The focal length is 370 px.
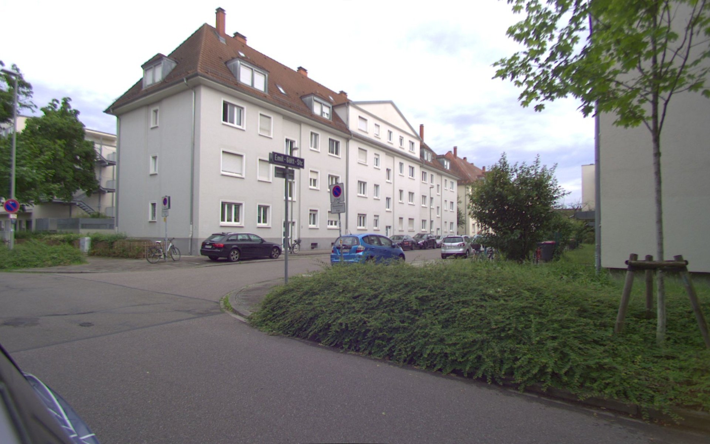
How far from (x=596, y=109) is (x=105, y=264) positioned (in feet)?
64.5

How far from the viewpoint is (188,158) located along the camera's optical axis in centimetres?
2216

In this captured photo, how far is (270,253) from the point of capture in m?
20.3

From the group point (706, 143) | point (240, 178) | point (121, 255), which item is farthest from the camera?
point (240, 178)

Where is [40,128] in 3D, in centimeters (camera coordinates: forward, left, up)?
(2530, 2120, 613)

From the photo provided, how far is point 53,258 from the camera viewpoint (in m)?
15.9

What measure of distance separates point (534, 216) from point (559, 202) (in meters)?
1.63

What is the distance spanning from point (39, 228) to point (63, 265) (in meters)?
26.8

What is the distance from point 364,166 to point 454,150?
131ft

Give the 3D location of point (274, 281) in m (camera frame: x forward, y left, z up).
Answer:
(12.72, 2.59, -2.02)

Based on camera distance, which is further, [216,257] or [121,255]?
[121,255]

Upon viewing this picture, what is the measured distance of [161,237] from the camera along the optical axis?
23.5m

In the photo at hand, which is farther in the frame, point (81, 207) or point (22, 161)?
point (81, 207)

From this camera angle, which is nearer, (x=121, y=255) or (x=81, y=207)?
(x=121, y=255)

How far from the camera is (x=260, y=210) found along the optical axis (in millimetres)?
25955

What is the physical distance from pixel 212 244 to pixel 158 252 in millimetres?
2441

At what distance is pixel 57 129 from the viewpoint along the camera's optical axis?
25.4 m

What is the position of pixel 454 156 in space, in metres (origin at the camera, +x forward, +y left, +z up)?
(70.18, -19.96, 11.89)

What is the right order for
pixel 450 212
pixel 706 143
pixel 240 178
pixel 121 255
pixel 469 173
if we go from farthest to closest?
pixel 469 173, pixel 450 212, pixel 240 178, pixel 121 255, pixel 706 143

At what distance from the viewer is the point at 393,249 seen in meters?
15.5

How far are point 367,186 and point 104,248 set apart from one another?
885 inches

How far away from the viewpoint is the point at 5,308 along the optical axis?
23.5 ft

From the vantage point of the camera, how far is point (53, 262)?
1578cm
